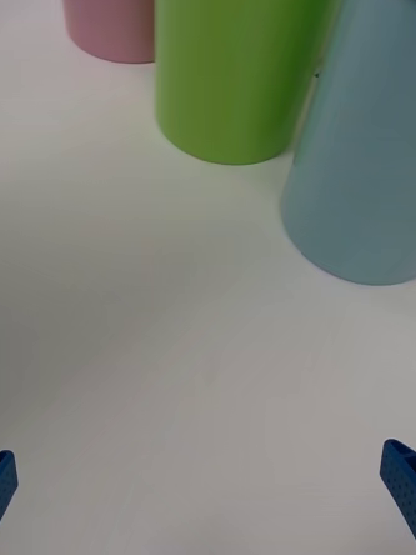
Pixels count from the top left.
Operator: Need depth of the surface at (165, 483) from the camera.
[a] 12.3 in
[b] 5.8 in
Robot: [a] 12.3 in
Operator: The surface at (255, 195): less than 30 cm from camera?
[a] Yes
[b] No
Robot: [b] No
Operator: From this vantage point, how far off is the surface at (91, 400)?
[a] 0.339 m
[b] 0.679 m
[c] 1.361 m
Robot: [a] 0.339 m
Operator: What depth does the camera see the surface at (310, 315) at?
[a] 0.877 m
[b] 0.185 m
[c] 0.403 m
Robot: [c] 0.403 m
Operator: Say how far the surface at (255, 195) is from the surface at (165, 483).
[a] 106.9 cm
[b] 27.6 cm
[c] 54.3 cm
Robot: [b] 27.6 cm
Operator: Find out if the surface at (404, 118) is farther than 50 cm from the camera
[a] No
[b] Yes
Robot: [a] No
